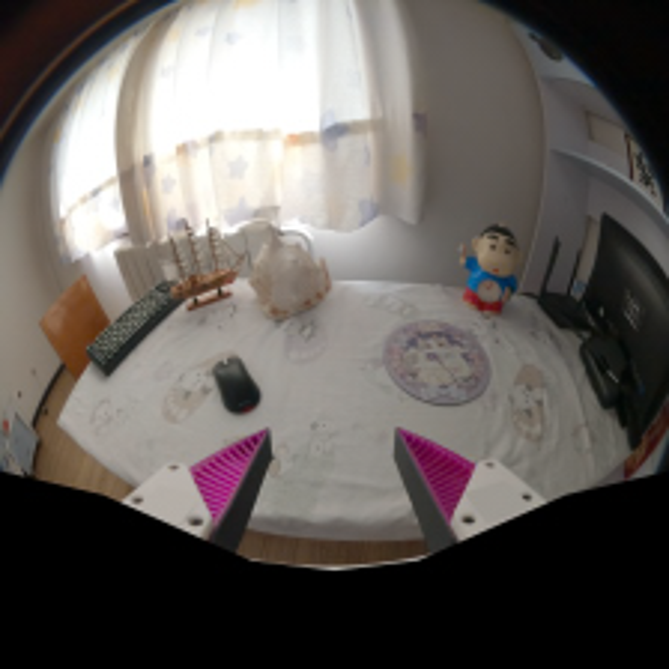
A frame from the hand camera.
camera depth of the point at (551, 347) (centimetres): 49.0
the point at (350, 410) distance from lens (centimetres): 40.7
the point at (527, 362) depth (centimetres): 46.2
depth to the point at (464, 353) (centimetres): 49.2
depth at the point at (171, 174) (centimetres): 70.7
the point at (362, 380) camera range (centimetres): 45.3
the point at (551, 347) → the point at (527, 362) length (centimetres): 12.9
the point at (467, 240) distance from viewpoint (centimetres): 78.3
